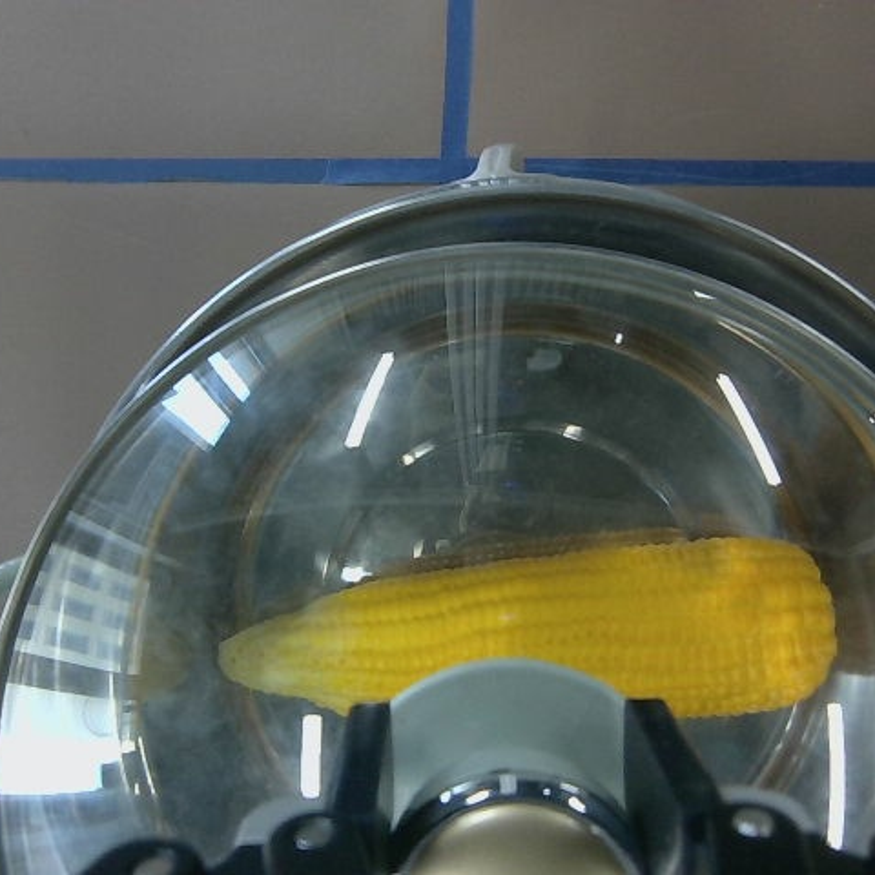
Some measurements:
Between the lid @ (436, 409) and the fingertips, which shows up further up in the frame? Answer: the lid @ (436, 409)
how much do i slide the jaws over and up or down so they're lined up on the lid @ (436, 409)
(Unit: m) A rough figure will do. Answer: 0.01 left / 0.06 up
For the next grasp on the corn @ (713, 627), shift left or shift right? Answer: right
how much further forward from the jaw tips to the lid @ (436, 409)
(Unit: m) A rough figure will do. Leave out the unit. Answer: 0.11
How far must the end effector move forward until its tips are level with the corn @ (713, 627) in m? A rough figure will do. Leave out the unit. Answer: 0.07
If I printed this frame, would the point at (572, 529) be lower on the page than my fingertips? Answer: no
